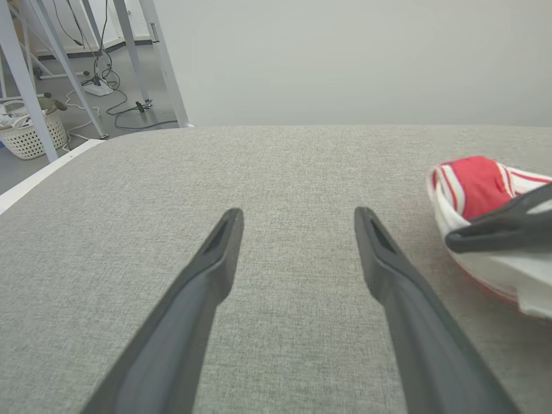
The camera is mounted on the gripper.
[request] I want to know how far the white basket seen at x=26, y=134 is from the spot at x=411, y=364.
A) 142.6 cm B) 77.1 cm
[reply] A
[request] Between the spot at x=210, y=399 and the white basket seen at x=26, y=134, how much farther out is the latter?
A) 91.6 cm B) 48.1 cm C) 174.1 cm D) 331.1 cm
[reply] A
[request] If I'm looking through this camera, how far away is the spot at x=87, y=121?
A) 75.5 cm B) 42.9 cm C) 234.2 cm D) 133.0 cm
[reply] D
